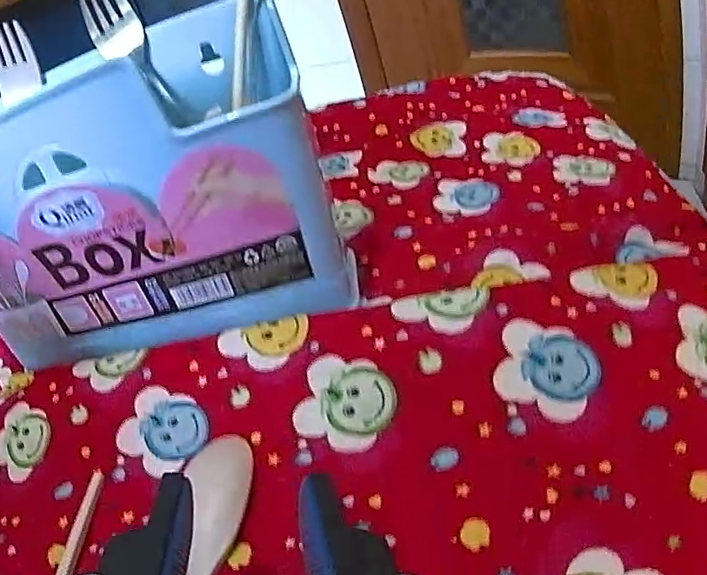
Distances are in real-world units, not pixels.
The vector from pixel (443, 407) to pixel (450, 545) has a length of 2.0 inches.
Of the pale spoon at (210, 524) and the box at (111, 237), the one with the larger depth is the box.
Of pixel (17, 312) and pixel (386, 225), the more remote from the camera is pixel (386, 225).
The scene depth at pixel (424, 63) is 51.6 inches.
Of pixel (443, 407) and pixel (450, 545), the one nearer the lens is pixel (450, 545).
